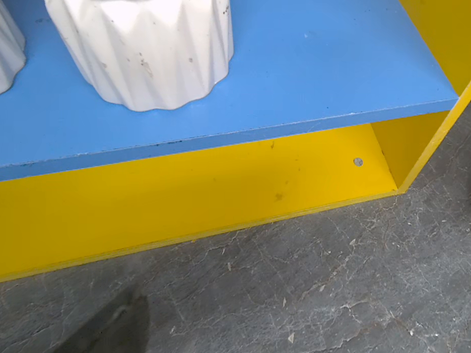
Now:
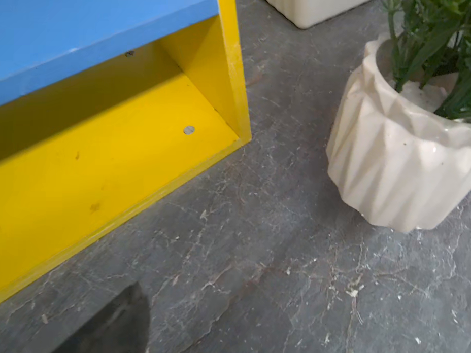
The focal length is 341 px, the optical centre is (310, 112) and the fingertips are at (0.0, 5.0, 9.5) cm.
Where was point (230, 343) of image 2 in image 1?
out of view
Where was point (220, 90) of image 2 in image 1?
[400, 147]
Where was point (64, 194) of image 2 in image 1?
[259, 174]
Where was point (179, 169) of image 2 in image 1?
[344, 195]
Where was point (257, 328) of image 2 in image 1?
out of view
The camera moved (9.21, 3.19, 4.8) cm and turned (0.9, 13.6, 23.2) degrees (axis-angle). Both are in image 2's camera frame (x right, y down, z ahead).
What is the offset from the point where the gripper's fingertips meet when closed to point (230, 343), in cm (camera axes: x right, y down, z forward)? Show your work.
Match in image 1: out of view, so can't triangulate
Depth by eye ≈ 21.5 cm
Right of the camera ≈ -5.0 cm
Down from the camera ≈ 13.6 cm
Offset = (right, down, depth) - fingertips = (-5.0, 13.6, 21.5) - (0.0, 5.0, 9.5) = (-5.0, 8.6, 12.0) cm
Is that point where the fingertips would close? no
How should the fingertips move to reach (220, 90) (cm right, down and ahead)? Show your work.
Match in image 1: (400, 147)
Lens distortion: small
Corrected for the turn = (400, 147) rotated by (-0.9, -13.6, -23.2) degrees = (326, 130)
Parallax in x = 326 - 220 = 106 px
Pixels from centre = 326 - 310 = 16 px
Depth = (focal length · move right - pixels from centre · move ahead) / parallax = (341 · 9.21 - 16 · 4.8) / 106 = (3140.61 - 76.8) / 106 = 3063.81 / 106 = 28.9 cm
Right of the camera = (x - centre x) · depth / focal length = (220 - 310) · 28.9 / 341 = -7.6 cm
Down from the camera = (y - centre y) · depth / focal length = (90 - 112) · 28.9 / 341 = -1.9 cm
Offset = (right, down, depth) - fingertips = (-7.6, -1.9, 28.9) - (0.0, 5.0, 9.5) = (-7.6, -6.9, 19.4) cm
Is that point where the fingertips would close? no
